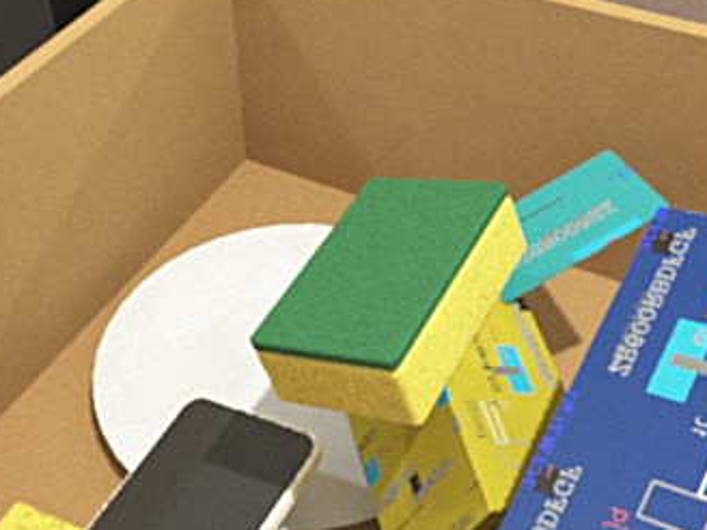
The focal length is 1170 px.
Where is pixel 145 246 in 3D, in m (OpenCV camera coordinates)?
(-0.120, -0.011, 0.670)

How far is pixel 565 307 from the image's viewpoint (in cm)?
64.9

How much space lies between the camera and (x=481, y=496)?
451 millimetres

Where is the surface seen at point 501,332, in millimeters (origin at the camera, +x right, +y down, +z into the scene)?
(64, 29, 509)

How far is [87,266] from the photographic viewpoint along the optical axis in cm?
62.2

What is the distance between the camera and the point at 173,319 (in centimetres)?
63.1

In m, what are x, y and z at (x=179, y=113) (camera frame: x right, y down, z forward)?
(-0.099, -0.086, 0.656)

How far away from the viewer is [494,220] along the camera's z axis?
45.9cm

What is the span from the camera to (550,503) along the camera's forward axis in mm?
412

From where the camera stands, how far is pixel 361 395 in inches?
16.83

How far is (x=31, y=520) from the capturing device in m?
0.519

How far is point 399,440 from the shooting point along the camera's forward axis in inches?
19.77

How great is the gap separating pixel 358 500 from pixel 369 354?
152mm
